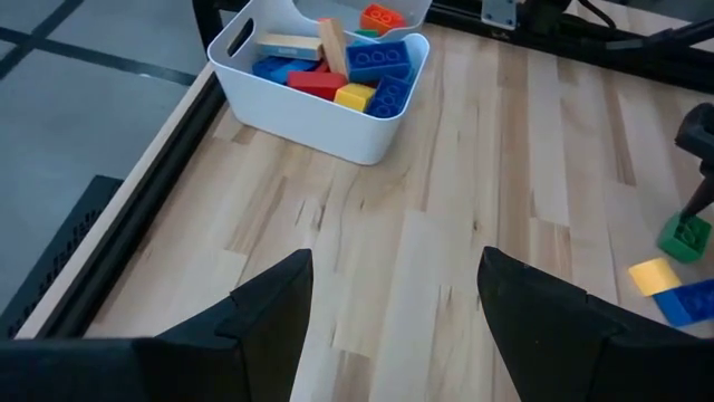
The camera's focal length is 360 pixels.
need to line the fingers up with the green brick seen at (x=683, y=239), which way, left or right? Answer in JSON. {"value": "right"}
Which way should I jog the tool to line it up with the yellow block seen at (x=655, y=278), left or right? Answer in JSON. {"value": "right"}
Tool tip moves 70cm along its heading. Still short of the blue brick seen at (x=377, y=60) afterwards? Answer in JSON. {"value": false}
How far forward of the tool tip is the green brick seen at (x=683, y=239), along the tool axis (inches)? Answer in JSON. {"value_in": 9.3}
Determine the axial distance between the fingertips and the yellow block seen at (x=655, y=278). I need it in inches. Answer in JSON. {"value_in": 8.0}
